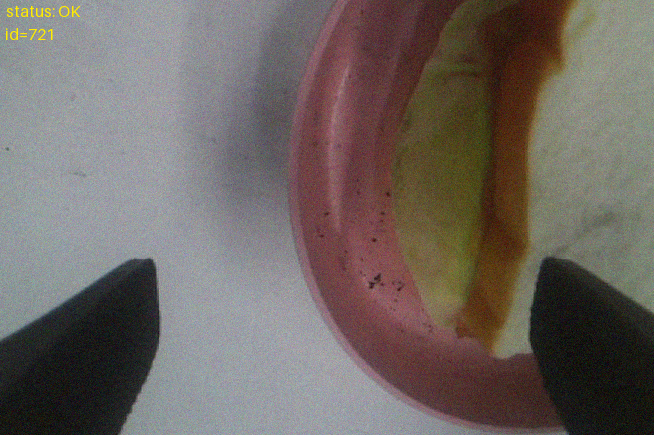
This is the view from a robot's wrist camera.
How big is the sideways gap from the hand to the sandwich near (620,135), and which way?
0.082 m right.
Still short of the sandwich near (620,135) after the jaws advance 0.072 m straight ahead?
Nope.
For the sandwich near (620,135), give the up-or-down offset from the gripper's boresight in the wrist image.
0.020 m up.
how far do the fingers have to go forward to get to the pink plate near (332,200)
Approx. 0.078 m.
